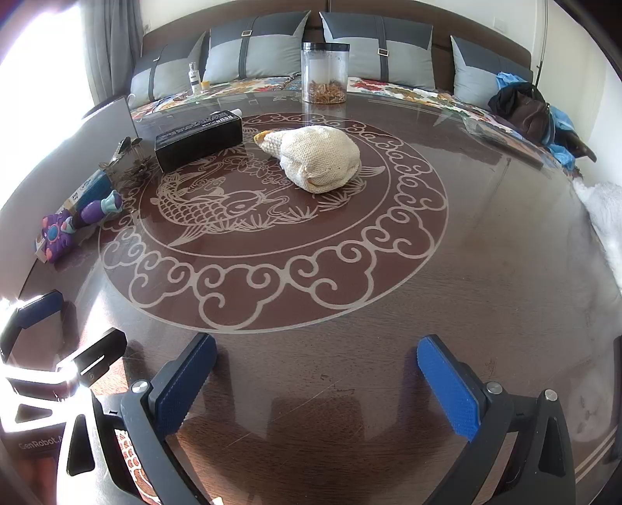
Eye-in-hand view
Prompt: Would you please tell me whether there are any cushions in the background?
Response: Yes, there are.

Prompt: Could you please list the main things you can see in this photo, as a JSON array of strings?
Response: ["table with a decorative fish pattern", "cream-coloured plush-like object", "black box", "clear jar with a dark lid", "purple toy-like object", "grey cushions", "small white bottle", "curtain", "gripper jaws with blue pads"]

Prompt: Camera-to-round table at (486, 240) range?
Response: 0.157 m

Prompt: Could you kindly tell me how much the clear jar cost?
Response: I can't tell from the photo.

Prompt: Is the spot at pixel (155, 325) more distant from the camera than 0.078 m?
Response: yep

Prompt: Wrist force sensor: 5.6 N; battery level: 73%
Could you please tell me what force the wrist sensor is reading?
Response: The wrist force sensor is reading 5.6 N.

Prompt: Identify whichever of the spot at pixel (397, 261) and the spot at pixel (357, 389) lies farther from the camera.
Response: the spot at pixel (397, 261)

